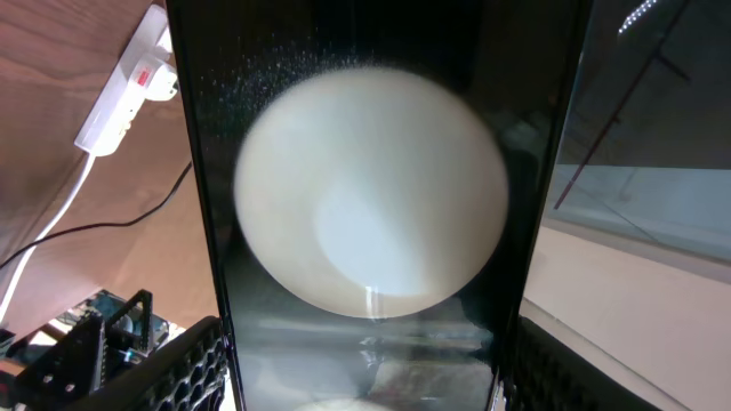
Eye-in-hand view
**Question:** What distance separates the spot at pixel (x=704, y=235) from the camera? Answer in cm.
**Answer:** 191.9 centimeters

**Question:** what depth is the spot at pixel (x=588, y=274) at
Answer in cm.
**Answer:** 238.2 centimeters

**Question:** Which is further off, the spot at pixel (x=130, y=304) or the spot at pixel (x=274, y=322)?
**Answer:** the spot at pixel (x=130, y=304)

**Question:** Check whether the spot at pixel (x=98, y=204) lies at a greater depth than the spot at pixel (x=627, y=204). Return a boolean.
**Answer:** false

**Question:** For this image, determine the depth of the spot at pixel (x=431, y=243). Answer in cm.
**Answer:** 8.6 centimeters

